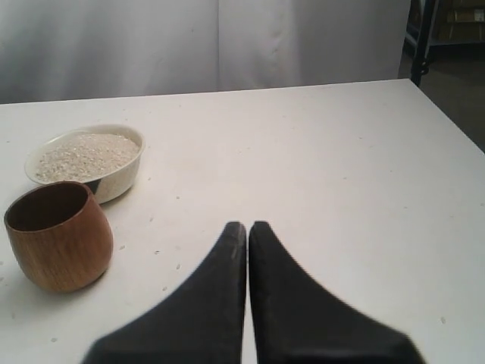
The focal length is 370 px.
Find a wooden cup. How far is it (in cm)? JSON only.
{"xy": [57, 227], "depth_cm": 28.5}
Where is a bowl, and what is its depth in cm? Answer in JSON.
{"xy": [107, 186], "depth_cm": 39.1}
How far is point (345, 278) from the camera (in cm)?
32.3
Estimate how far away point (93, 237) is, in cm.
31.0
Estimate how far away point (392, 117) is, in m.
0.561
